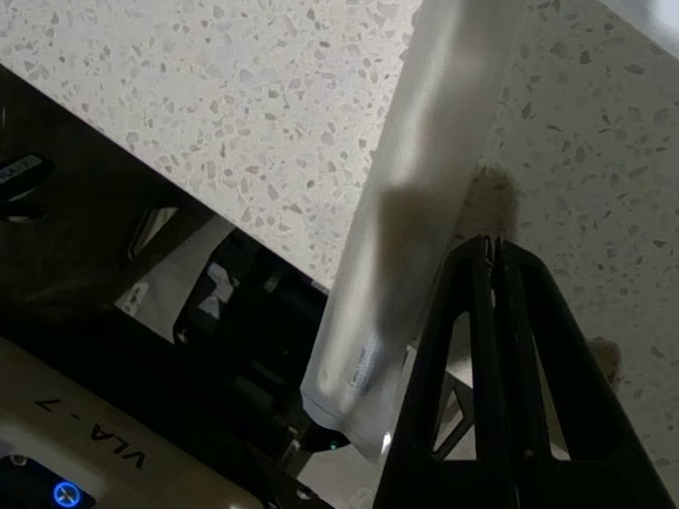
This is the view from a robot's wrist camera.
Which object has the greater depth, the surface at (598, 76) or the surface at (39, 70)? the surface at (39, 70)
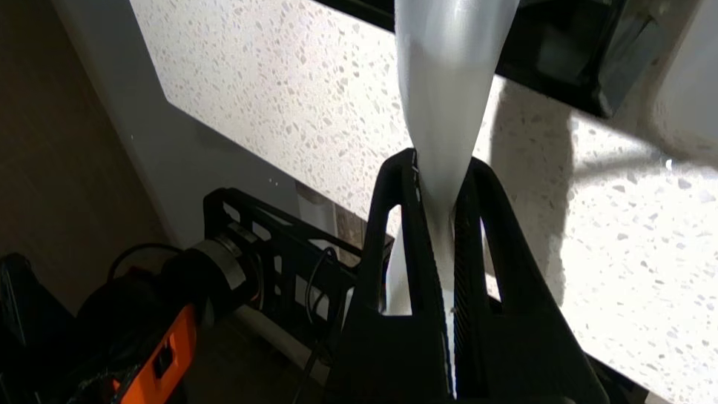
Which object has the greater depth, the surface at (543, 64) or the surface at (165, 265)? the surface at (165, 265)
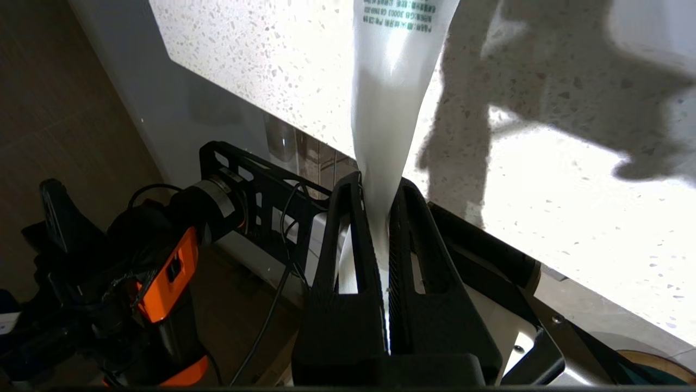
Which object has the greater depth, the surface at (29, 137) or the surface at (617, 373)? the surface at (29, 137)
